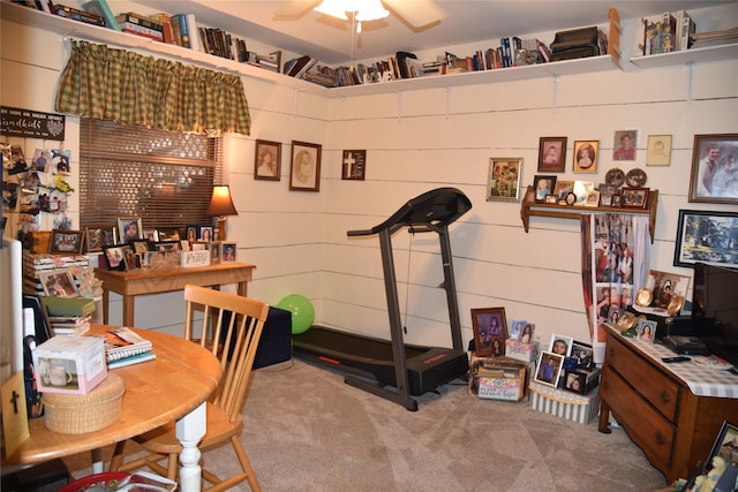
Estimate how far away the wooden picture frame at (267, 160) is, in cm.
458.6
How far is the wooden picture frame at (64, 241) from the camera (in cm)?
321.3
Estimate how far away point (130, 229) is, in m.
3.730
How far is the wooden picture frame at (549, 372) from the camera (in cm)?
346.7
